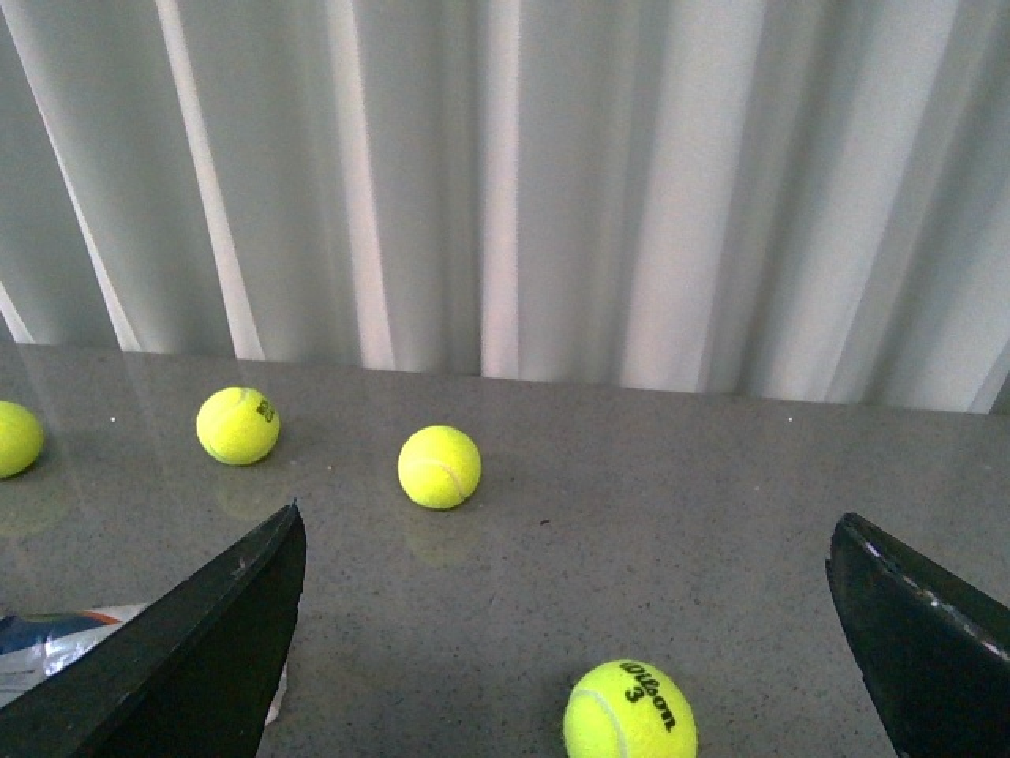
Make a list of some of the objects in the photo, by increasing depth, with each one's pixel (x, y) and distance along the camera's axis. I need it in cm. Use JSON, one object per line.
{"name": "yellow tennis ball", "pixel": [625, 708], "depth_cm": 30.2}
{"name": "yellow tennis ball", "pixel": [439, 468], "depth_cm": 48.9}
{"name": "yellow tennis ball", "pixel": [237, 425], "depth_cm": 53.1}
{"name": "yellow tennis ball", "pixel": [21, 433], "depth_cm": 53.2}

